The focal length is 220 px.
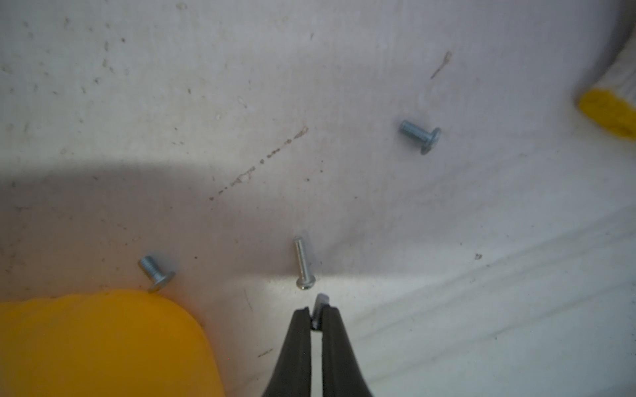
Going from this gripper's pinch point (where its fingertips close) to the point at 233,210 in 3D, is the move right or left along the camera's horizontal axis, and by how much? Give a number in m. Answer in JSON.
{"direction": "left", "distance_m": 0.039}

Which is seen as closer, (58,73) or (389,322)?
(58,73)

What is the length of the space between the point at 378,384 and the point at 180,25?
0.200 m

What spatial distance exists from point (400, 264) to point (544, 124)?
0.297ft

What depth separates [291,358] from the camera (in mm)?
67

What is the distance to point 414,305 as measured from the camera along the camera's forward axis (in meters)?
0.124

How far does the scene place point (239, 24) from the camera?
9.0cm

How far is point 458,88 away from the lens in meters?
0.099

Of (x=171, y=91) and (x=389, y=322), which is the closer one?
(x=171, y=91)

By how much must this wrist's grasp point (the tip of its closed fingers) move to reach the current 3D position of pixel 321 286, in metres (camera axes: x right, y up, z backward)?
(0.003, 0.006, -0.024)

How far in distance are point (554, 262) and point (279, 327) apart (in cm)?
15.4

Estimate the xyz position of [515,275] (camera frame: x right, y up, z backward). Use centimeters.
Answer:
(11.1, -4.1, -12.2)

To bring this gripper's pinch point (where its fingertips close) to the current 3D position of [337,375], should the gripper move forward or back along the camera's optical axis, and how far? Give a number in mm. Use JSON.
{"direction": "back", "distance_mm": 35}

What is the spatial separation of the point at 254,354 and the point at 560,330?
0.181 metres

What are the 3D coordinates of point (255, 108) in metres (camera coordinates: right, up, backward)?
(-0.026, 0.036, -0.098)

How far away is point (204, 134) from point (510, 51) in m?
0.137

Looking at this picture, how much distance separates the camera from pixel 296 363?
6.5 centimetres

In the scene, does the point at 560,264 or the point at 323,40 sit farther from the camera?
the point at 560,264

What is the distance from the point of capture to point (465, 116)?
0.102 metres

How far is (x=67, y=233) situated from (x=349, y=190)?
13.7 cm

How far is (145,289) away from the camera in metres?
0.115

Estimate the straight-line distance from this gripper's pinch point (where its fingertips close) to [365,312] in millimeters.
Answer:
41

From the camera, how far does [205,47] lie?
0.300ft

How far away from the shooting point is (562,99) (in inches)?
3.98

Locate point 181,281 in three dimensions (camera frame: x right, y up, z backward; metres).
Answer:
(-0.068, -0.041, -0.115)
